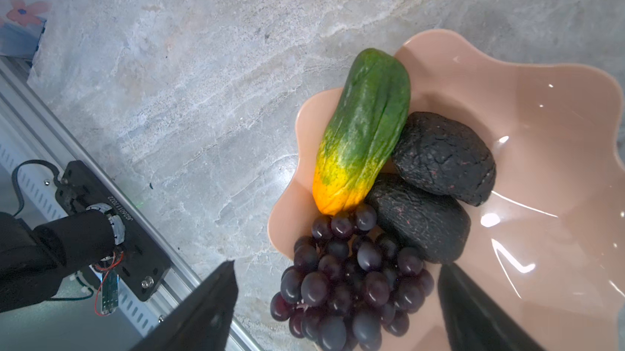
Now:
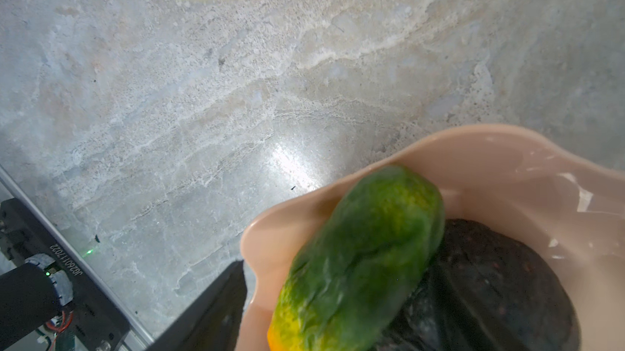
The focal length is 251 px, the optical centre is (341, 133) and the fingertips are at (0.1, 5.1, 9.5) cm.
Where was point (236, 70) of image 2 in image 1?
[277, 41]
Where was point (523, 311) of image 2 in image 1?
[462, 160]
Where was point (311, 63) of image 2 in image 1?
[330, 32]
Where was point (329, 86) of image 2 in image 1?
[342, 47]
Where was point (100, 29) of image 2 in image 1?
[175, 19]
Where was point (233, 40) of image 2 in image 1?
[276, 21]
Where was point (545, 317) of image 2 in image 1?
[474, 161]
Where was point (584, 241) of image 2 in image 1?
[501, 122]
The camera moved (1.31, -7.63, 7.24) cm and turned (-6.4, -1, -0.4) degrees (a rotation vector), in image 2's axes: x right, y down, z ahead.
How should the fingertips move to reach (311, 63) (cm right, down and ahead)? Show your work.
Same point in image 1: (330, 32)
Lens distortion: small, but non-square pixels can throw off triangulation
Estimated depth ≈ 16.2 cm
Right of the camera ≈ -1.9 cm
Down from the camera ≈ -4.3 cm
From the fingertips = (right, down, depth) − fingertips = (-1.9, -4.3, 16.2) − (0.1, 5.1, 9.5) = (-2.0, -9.4, 6.7) cm
Between the fingers? no
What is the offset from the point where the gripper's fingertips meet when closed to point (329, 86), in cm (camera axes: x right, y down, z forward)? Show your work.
Same point in image 1: (342, 47)
Lens distortion: small, but non-square pixels can throw off triangulation
Estimated depth ≈ 16.1 cm
Right of the camera ≈ -0.8 cm
Down from the camera ≈ -2.8 cm
From the fingertips = (right, down, depth) − fingertips = (-0.8, -2.8, 16.1) − (0.1, 5.1, 9.5) = (-0.9, -7.9, 6.6) cm
Between the fingers? no
